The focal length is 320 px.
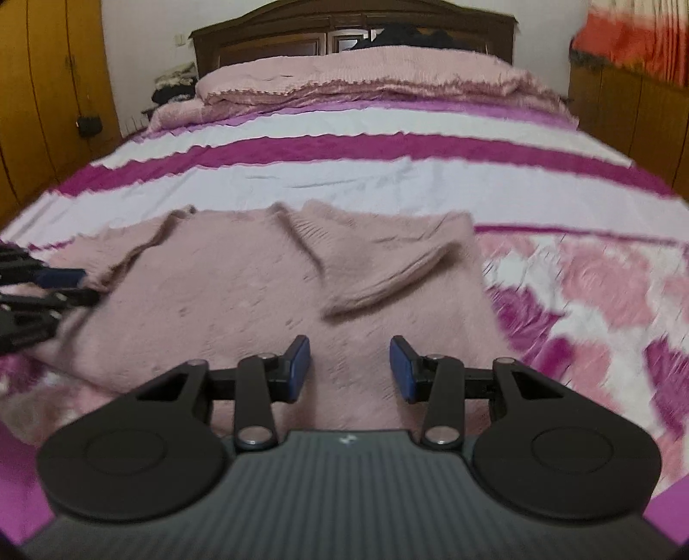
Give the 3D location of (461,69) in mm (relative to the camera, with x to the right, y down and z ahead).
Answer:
(445, -767, 1039)

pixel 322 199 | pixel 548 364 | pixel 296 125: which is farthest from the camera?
pixel 296 125

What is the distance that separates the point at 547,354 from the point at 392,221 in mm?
184

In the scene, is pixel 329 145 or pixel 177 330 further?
pixel 329 145

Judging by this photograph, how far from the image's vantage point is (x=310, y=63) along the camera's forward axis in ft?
4.038

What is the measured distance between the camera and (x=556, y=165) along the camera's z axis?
479mm

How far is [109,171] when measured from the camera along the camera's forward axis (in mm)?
643

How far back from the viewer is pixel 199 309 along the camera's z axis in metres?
0.199

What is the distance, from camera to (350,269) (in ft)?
0.675

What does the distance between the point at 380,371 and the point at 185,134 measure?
0.994 m

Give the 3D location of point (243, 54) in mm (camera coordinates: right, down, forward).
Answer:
(-694, -1369, 1689)

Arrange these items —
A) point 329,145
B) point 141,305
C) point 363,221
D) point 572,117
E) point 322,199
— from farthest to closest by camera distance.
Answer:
point 572,117 > point 329,145 > point 322,199 > point 363,221 > point 141,305

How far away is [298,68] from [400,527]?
147.4 cm

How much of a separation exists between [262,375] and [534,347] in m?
0.181

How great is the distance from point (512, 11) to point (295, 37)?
1442 millimetres

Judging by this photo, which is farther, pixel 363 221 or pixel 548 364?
pixel 363 221

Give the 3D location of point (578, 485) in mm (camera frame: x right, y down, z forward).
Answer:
(39, 38, 34)

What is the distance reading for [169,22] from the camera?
61.38 inches

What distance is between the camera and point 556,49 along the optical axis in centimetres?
148.1

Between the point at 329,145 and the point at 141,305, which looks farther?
the point at 329,145

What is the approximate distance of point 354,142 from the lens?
1.860ft

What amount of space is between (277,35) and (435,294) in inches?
83.62

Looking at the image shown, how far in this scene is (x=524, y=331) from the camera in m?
0.195
